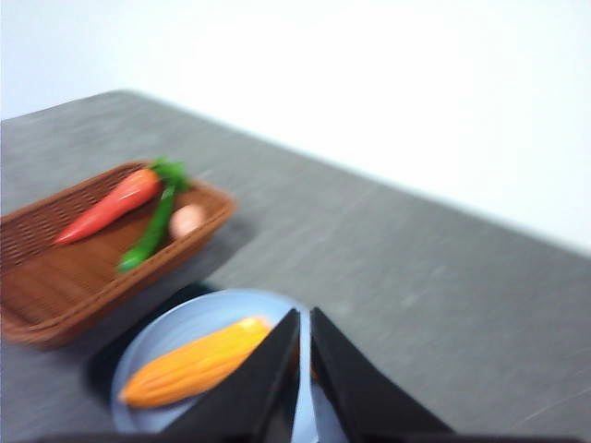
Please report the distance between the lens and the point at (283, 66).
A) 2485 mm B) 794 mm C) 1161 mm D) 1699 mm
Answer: B) 794 mm
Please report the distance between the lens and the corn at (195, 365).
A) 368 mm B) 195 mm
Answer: A) 368 mm
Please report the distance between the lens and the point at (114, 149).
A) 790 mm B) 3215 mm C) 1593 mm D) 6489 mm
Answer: A) 790 mm
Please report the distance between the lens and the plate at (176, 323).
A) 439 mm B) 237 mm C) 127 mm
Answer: A) 439 mm
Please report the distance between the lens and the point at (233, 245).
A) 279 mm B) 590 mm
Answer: B) 590 mm
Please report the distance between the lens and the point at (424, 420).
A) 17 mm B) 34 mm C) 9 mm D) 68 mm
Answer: D) 68 mm
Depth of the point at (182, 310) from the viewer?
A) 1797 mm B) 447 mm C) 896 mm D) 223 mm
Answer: B) 447 mm
